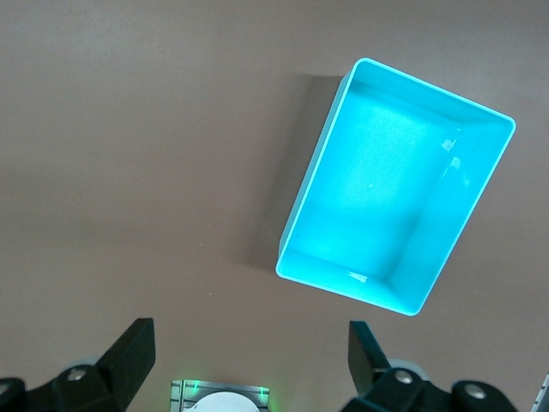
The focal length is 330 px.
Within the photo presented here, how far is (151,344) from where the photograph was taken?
0.480 feet

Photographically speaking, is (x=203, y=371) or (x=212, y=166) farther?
(x=203, y=371)

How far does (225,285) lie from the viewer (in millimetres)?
601

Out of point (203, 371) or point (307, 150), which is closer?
point (307, 150)

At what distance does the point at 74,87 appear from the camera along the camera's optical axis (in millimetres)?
502

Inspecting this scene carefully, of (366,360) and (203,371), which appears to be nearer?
(366,360)

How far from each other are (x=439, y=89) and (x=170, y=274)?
0.51 m

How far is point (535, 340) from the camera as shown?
66.1 centimetres

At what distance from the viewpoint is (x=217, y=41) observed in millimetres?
493

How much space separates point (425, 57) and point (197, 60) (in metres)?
0.35

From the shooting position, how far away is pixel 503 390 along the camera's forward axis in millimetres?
691

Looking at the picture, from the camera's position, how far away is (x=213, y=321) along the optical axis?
2.034 feet

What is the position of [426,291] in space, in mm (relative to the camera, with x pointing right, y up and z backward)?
(219, -122, -481)

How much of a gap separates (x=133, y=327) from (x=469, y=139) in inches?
20.73

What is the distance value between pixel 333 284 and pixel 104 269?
0.40 meters

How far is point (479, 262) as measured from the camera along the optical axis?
0.61m

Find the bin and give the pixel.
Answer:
(312,201)

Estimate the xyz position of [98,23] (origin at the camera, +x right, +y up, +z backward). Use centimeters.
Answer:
(-26.0, 26.8, -48.0)
